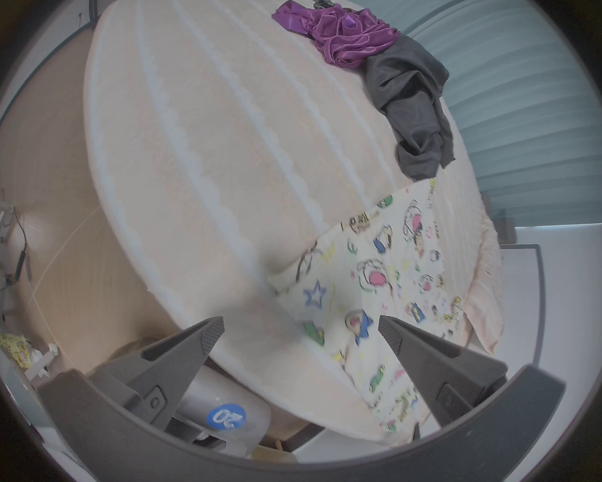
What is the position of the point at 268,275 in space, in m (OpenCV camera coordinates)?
(-0.028, 0.030, 0.137)

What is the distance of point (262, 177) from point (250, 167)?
0.014 m

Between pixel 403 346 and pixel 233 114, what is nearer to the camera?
pixel 403 346

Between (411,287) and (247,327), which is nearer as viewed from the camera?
(247,327)

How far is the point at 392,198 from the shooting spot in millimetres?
206

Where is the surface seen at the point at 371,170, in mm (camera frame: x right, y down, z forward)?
(95, -95, 201)

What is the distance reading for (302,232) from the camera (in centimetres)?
15.3

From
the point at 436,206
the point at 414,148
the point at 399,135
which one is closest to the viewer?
the point at 414,148

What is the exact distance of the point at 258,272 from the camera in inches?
5.27

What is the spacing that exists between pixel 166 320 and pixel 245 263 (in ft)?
0.279

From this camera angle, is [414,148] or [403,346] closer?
[403,346]

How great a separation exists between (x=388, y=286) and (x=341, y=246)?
0.342 ft

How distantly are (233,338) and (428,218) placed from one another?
0.354 metres

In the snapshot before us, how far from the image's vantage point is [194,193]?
0.368 feet

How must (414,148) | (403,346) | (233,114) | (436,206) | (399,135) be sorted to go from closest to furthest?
(403,346) → (233,114) → (414,148) → (399,135) → (436,206)

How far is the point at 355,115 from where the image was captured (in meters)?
0.196

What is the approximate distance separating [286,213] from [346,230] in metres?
0.068

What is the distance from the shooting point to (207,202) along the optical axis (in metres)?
0.117

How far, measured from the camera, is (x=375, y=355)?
190 millimetres

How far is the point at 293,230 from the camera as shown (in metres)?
0.149

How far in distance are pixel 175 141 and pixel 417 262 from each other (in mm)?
352

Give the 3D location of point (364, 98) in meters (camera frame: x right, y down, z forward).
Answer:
(0.107, -0.238, 0.210)

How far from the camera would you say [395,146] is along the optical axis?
23.3 centimetres
